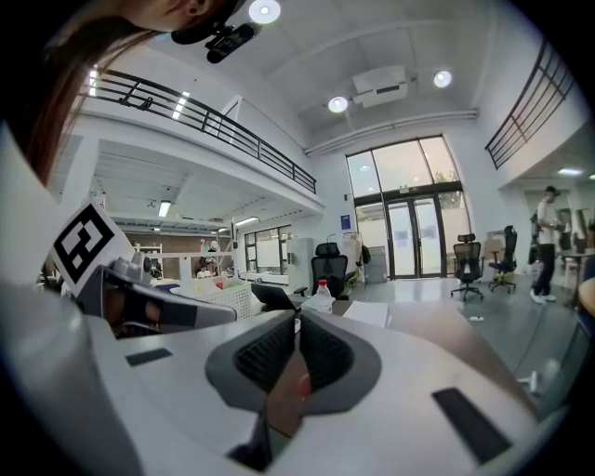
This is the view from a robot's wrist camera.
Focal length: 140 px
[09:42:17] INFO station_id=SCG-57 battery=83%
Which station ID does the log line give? The log line gives the station ID as SCG-57.
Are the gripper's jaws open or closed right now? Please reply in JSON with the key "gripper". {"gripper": "open"}
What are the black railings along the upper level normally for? Keeping people from falling
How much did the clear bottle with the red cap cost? I can't tell the bottle's price from the photo.
The bottle at (x=321, y=296) to the white basket at (x=228, y=296), how far? Measure in feet. Leave out the unit. 1.3
How far is pixel (x=297, y=123) from where the picture was taken? Measure in feet. Leave out the unit. 13.1
